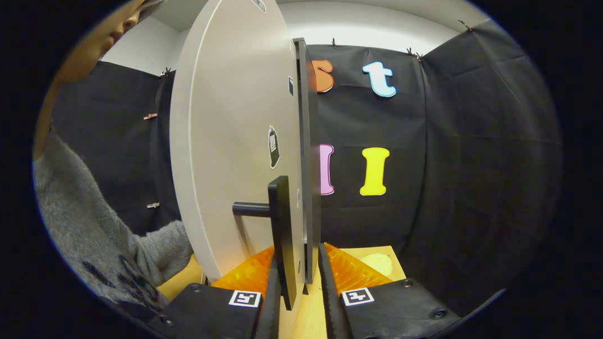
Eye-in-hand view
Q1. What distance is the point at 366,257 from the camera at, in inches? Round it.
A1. ~24 inches.

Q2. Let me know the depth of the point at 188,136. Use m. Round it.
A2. ~0.07 meters.

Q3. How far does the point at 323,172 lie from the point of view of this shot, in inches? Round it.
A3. ~34 inches.

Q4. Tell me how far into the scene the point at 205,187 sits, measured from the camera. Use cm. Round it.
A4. ~9 centimeters.

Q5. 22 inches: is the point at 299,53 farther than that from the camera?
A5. No.

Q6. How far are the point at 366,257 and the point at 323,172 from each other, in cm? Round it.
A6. ~49 centimeters.

